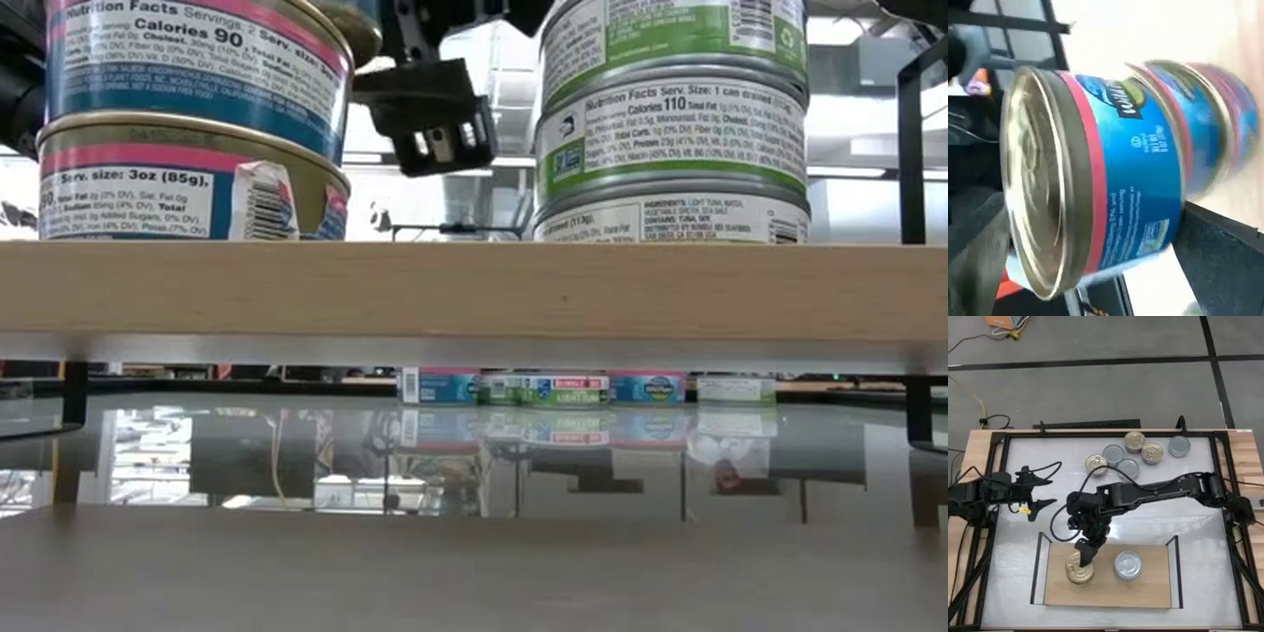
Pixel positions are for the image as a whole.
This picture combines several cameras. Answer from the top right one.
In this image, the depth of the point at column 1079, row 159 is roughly 7.8 cm.
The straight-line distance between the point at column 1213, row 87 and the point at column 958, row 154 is 79.6 cm.
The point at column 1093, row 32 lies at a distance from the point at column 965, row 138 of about 61.7 cm.
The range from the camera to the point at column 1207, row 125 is 13.8 cm.
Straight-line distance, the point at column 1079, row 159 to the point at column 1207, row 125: 8.1 cm.
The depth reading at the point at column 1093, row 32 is 27.6 cm.
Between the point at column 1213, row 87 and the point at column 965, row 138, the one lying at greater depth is the point at column 965, row 138.
